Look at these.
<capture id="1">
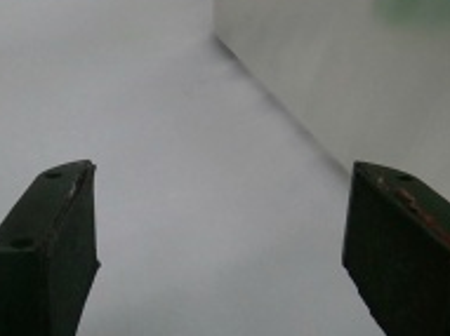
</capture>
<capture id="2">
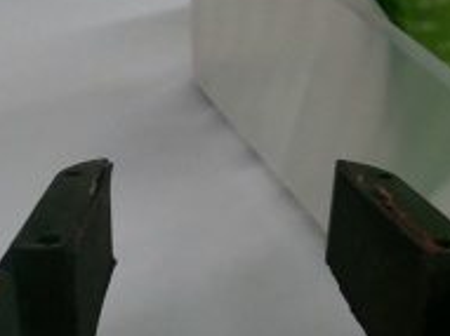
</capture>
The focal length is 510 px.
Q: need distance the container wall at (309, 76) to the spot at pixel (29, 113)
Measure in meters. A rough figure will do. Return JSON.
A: {"answer_m": 0.13}
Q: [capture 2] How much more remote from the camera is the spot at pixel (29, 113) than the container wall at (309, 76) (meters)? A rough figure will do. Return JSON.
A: {"answer_m": 0.05}
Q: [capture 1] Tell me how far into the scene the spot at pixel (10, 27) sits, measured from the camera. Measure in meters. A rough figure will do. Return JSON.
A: {"answer_m": 0.25}
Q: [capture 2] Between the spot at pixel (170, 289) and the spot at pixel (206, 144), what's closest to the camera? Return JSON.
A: {"answer": "spot at pixel (170, 289)"}
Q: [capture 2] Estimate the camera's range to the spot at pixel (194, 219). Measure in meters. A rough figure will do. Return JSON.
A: {"answer_m": 0.20}
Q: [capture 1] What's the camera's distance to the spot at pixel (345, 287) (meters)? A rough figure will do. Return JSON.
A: {"answer_m": 0.18}
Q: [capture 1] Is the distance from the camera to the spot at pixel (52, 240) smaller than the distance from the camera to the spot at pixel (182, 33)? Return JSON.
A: {"answer": true}
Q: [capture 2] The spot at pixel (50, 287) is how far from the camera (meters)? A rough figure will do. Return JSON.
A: {"answer_m": 0.07}
